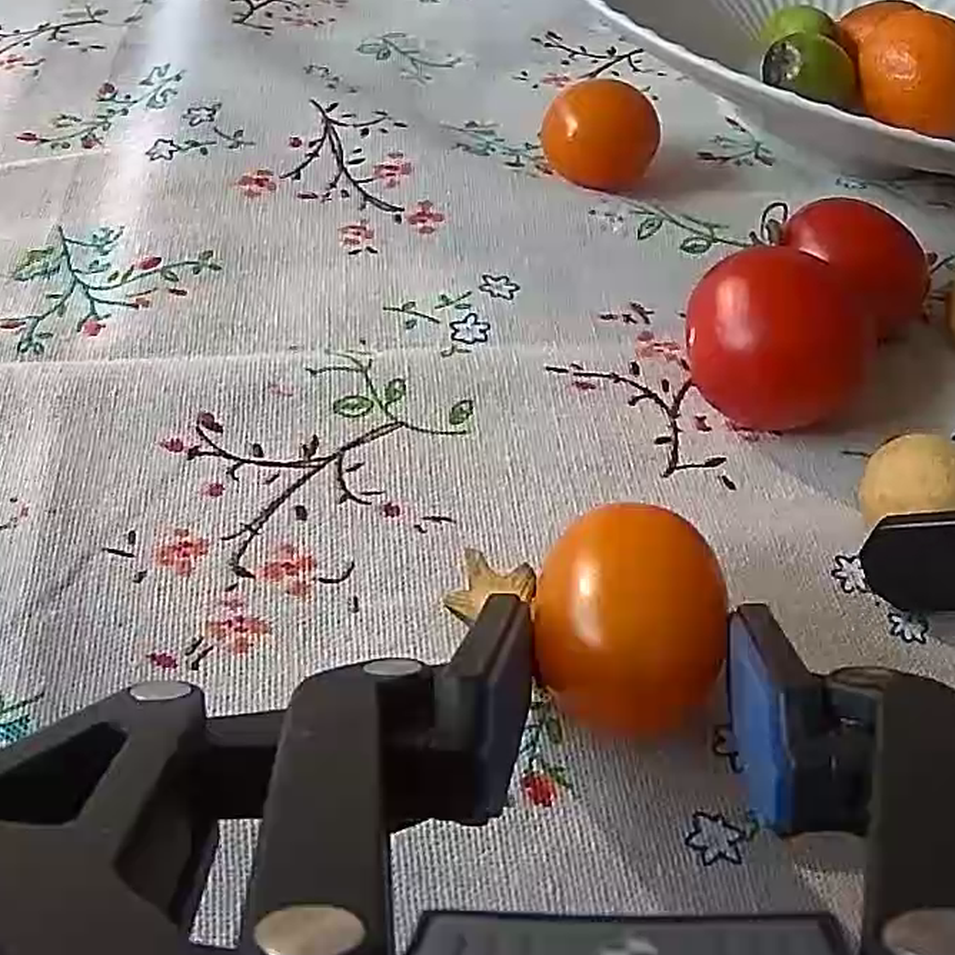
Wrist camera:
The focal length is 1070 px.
Seen from the camera, is the motion left or right when the hand shifts sideways from where the orange tomato seen at (629, 616) is to where the red tomato seen at (781, 333) is? Return JSON. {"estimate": "right"}
After a left-right flip of the image, is the red tomato seen at (781, 333) to the right or left of the orange tomato seen at (629, 616)? Return JSON. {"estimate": "left"}
If the red tomato seen at (781, 333) were perfectly sharp in this shot, would any blur on the orange tomato seen at (629, 616) come from it being behind the focus or in front of the focus? Return JSON. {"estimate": "in front of the focus"}
